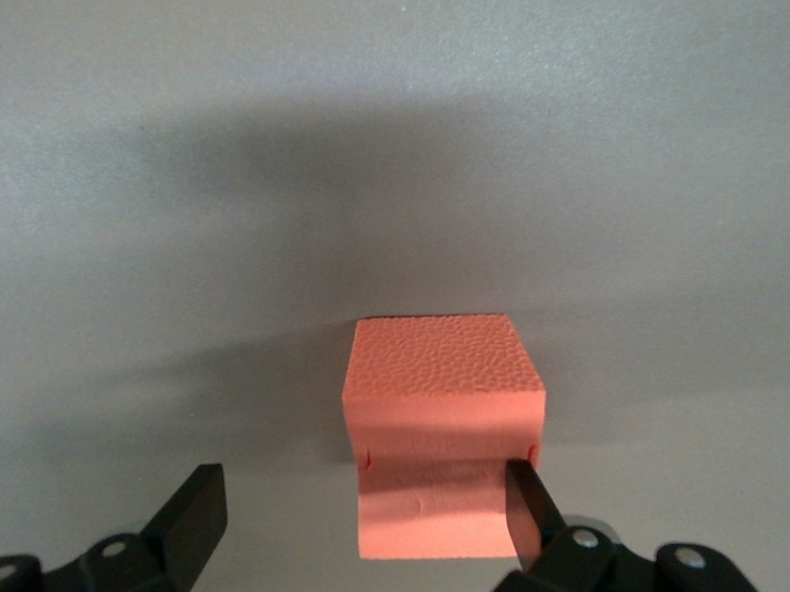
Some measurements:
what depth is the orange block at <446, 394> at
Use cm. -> About 14.5 cm.
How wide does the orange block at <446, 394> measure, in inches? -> Approximately 2.3 in.
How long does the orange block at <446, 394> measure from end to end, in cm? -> Approximately 8.5 cm.
